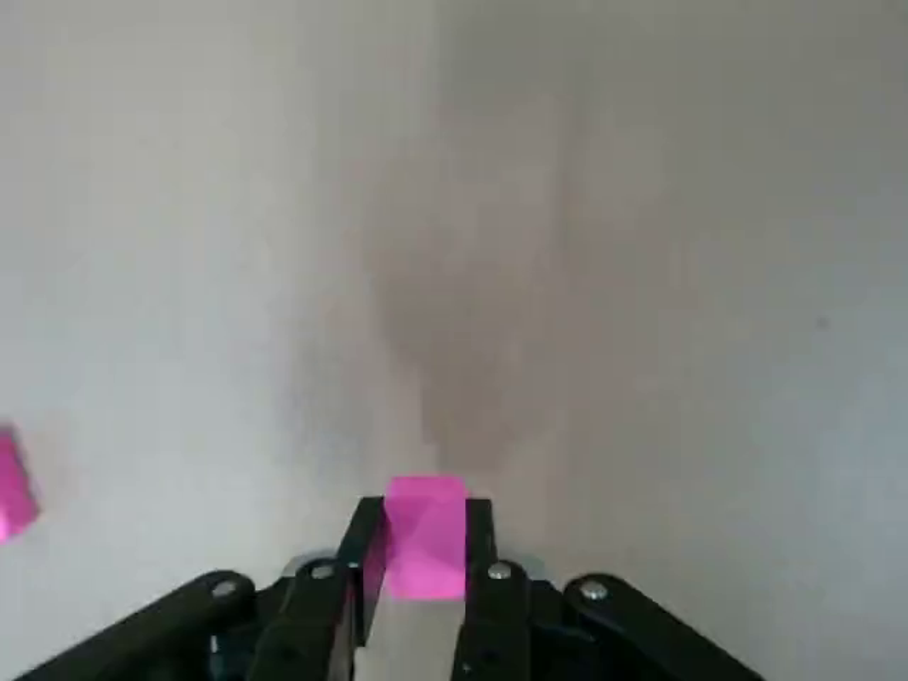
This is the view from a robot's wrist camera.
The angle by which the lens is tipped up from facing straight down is 13 deg.
